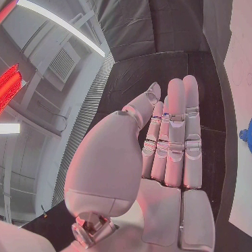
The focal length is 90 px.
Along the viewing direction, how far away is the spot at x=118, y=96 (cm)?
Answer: Approximately 106.4 cm
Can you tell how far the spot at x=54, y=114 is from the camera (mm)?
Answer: Approximately 1726 mm
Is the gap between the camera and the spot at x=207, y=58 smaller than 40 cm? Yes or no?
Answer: No
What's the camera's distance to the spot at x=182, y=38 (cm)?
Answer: Approximately 81.4 cm
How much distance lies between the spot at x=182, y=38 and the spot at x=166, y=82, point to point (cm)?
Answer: Approximately 61.4 cm
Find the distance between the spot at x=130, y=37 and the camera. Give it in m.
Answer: Approximately 1.010 m
